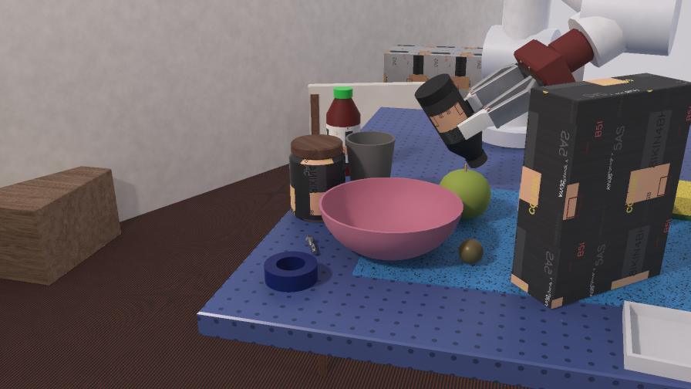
Of the box at (598, 184) and the bowl at (390, 214), which one is farther from the camera? Answer: bowl
What is the Euclidean distance between the box at (598, 184) and the jar at (314, 173)? [inches] Number only. Answer: 14
Work out how far the surface at (574, 246) is from the camera's viewpoint. [inches] Number only. Answer: 24
Estimate depth: the surface at (623, 347). [inches] Number only. Answer: 23
